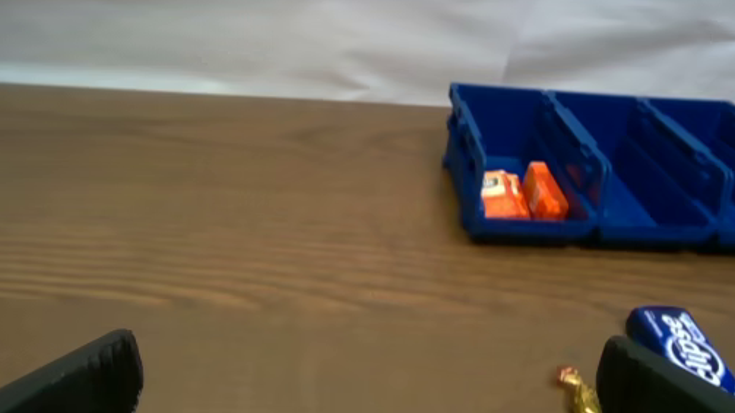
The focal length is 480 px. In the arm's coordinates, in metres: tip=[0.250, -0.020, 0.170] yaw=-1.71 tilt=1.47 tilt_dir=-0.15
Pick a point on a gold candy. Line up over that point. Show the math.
Gold candy: at (585, 404)
Spot straight below the gripper: below the image
Gap right in the image ≈ 0.140 m
Gap up in the image ≈ 0.110 m
Image right, in the arm's axes = (cos(yaw), sin(yaw)) = (cos(-1.71), sin(-1.71)) = (-0.139, -0.990)
Image up, in the arm's axes = (-sin(yaw), cos(yaw)) = (0.990, -0.139)
Move = gap right × image right + gap up × image up = 0.140 × (-0.139, -0.990) + 0.110 × (0.990, -0.139) = (0.089, -0.154) m
Target = tip + move = (0.250, -0.020) + (0.089, -0.154) = (0.339, -0.174) m
Distance to move = √(0.089² + (-0.154)²) = 0.178 m
Lined up before moving (within 0.02 m)? 0.178 ≥ 0.02, so no
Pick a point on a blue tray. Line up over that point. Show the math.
Blue tray: at (680, 175)
Spot straight below the gripper: below the image
Gap right in the image ≈ 0.273 m
Gap up in the image ≈ 0.309 m
Image right, in the arm's axes = (cos(yaw), sin(yaw)) = (cos(-1.71), sin(-1.71)) = (-0.139, -0.990)
Image up, in the arm's axes = (-sin(yaw), cos(yaw)) = (0.990, -0.139)
Move = gap right × image right + gap up × image up = 0.273 × (-0.139, -0.990) + 0.309 × (0.990, -0.139) = (0.268, -0.313) m
Target = tip + move = (0.250, -0.020) + (0.268, -0.313) = (0.518, -0.333) m
Distance to move = √(0.268² + (-0.313)²) = 0.412 m
Lined up before moving (within 0.02 m)? 0.412 ≥ 0.02, so no
